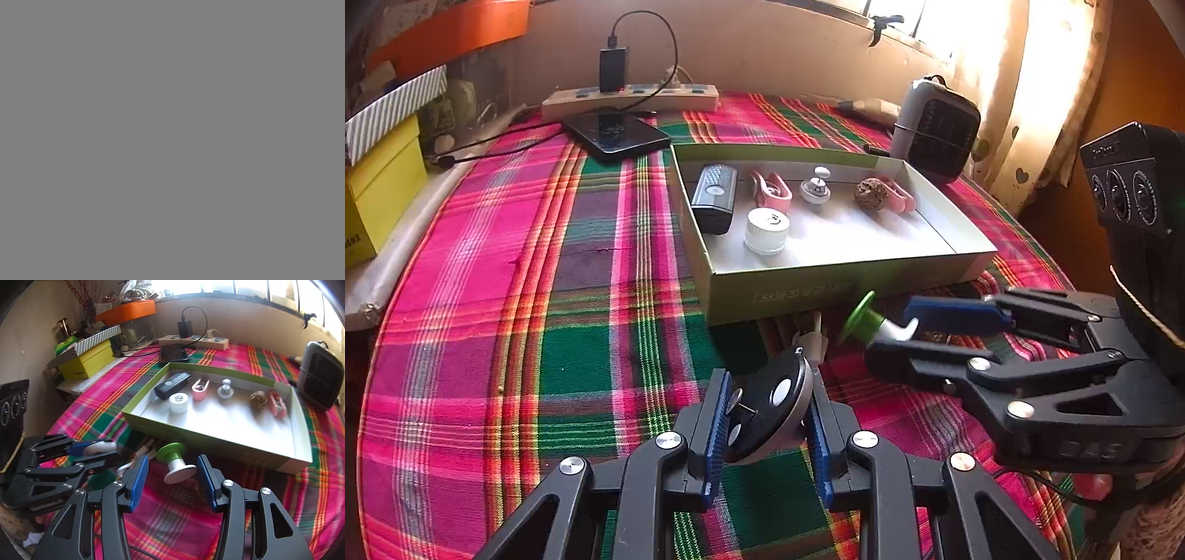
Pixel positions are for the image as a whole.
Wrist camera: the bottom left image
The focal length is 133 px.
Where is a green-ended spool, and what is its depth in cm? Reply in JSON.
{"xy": [176, 463], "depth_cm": 12.1}
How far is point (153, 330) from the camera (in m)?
0.530
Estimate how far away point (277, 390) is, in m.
0.173
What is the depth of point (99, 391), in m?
0.290
